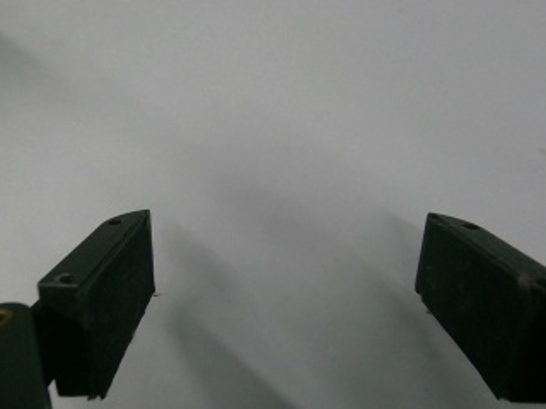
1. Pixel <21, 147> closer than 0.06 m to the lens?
No.
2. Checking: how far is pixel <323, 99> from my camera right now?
Pixel <323, 99> sits about 0.148 m away.
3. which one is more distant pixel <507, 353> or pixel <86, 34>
Pixel <86, 34>, by depth.
